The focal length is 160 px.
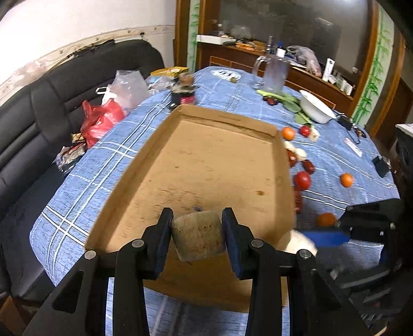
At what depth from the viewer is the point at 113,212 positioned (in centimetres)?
16.1

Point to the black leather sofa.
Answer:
(31, 106)

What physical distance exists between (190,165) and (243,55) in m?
1.050

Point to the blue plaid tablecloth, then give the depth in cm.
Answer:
(85, 168), 20.9 cm

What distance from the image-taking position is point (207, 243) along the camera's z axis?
9.2 centimetres

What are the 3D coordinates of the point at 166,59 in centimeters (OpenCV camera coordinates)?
(-37.8, -108.3, 135.9)

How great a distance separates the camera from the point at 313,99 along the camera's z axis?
45.8cm

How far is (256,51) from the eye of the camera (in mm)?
891

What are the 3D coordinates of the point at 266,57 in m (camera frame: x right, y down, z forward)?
(0.198, -0.356, 0.421)

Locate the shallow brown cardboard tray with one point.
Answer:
(210, 165)

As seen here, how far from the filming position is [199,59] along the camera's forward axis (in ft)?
3.803

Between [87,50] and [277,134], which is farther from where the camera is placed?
[87,50]

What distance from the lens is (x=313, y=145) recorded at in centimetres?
34.0

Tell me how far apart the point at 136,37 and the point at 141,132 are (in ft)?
4.084

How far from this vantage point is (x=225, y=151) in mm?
283

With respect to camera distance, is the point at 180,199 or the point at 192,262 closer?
the point at 192,262

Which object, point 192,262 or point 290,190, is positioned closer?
point 192,262

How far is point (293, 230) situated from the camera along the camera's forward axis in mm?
119

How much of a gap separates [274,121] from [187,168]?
26.7cm

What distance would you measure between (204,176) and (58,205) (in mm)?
223
